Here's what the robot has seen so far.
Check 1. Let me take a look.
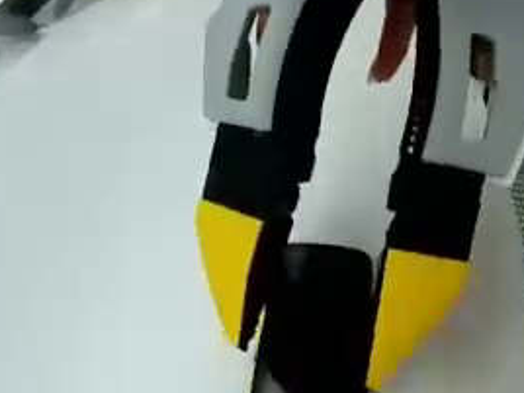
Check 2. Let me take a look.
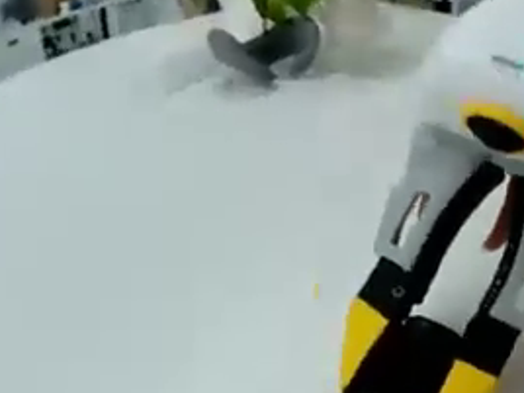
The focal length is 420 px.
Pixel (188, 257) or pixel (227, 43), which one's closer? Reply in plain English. Going with pixel (188, 257).
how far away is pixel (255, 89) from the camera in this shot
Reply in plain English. Roughly 56.6 centimetres.
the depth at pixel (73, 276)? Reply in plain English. 27.4 centimetres from the camera.
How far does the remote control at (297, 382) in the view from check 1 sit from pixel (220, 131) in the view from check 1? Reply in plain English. Roughly 7.7 centimetres in a straight line.
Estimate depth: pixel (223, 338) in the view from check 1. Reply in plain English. Maybe 14.7 centimetres.
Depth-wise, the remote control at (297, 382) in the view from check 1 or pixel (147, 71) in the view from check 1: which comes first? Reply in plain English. It's the remote control at (297, 382) in the view from check 1.
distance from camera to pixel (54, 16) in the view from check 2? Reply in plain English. Close to 230.7 centimetres.
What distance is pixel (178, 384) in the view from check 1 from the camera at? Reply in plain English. Around 13.6 centimetres.
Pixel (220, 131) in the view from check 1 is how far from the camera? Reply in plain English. Maybe 11.5 centimetres.
